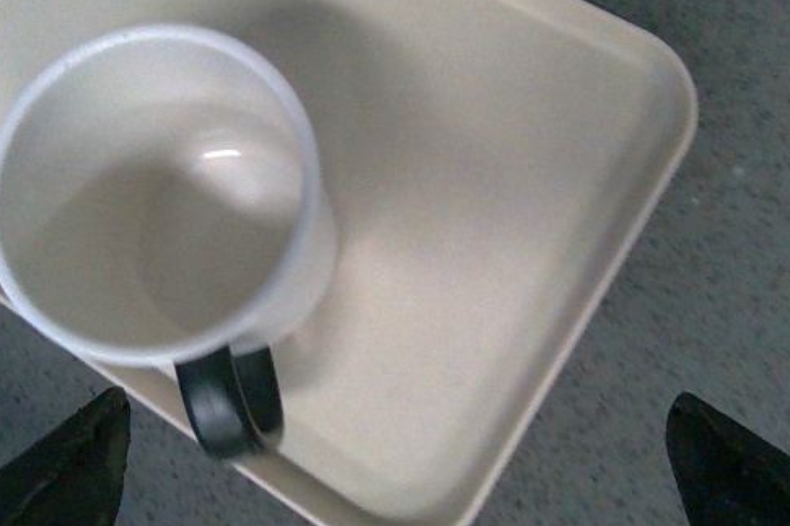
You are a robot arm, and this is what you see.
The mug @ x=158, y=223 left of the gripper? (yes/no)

yes

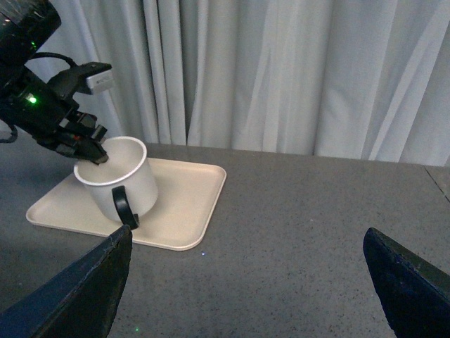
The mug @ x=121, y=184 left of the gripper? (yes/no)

yes

